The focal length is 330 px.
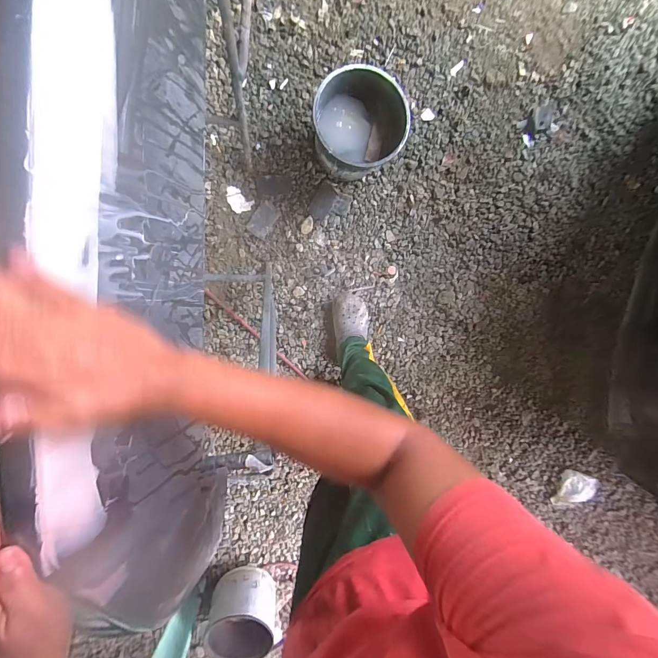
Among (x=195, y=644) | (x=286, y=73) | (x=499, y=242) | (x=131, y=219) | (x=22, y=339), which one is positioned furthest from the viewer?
(x=195, y=644)

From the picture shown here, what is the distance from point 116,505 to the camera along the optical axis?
355 mm

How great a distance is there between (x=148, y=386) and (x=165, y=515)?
0.769ft

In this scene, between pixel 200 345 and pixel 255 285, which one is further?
pixel 255 285

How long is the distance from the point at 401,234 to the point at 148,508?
102.5 centimetres

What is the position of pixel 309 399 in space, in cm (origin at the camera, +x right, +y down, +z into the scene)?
(-1.9, 6.8, 33.1)

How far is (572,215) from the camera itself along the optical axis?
113.3cm

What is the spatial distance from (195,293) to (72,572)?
12.04 inches

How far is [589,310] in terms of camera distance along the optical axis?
115.2cm

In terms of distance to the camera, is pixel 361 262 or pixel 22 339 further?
pixel 361 262

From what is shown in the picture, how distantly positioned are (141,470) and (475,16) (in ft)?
4.862

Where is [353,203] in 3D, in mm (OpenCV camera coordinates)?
(83, -429, 1110)

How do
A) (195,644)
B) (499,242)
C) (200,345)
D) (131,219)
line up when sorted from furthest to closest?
(195,644) → (499,242) → (200,345) → (131,219)

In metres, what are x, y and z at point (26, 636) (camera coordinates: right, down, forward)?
(-0.248, 0.252, 0.288)

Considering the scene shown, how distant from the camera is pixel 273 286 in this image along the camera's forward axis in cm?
113.5

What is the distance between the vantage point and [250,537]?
1.298 metres

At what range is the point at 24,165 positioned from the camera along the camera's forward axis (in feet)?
0.767

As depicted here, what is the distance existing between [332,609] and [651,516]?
175.1 centimetres

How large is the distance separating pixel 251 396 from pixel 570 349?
52.62 inches

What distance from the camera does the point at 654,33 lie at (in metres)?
1.027

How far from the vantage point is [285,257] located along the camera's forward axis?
3.686 feet

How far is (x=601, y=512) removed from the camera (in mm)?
1418
